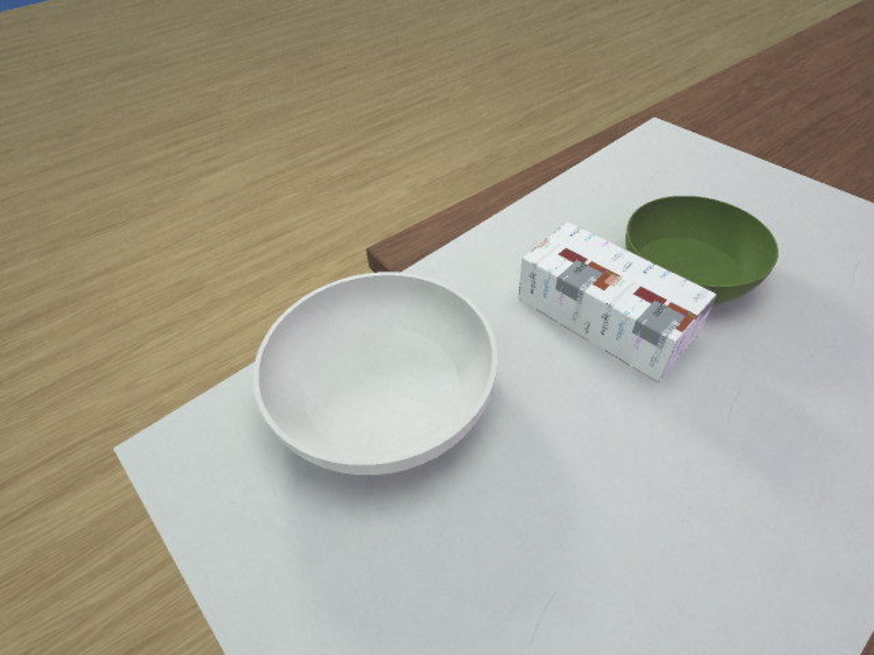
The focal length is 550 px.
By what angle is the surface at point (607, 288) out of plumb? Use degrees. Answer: 90
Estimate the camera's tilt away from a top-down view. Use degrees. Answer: 42
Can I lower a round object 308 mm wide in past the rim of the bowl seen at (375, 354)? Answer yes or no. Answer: No
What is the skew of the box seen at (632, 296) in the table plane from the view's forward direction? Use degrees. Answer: 43
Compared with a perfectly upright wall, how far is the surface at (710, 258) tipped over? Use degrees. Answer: 90
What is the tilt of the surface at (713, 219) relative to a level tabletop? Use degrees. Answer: 71
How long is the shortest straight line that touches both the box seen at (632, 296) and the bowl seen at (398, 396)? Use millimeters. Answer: 63
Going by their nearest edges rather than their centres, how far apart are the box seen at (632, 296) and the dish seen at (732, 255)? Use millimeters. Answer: 5
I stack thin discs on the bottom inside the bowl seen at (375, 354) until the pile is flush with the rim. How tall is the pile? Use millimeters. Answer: 40
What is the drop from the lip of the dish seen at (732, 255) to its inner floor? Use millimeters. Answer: 37
